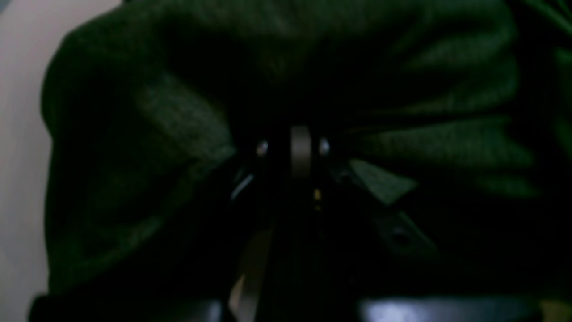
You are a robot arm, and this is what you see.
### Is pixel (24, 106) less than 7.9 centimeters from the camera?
No.

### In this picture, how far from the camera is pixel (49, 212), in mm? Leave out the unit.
100

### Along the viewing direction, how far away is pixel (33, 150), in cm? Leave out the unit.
11.5

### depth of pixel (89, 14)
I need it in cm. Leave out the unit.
12.4

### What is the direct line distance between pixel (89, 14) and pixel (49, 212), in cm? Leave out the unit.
10.1

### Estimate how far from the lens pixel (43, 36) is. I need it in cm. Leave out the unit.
12.3

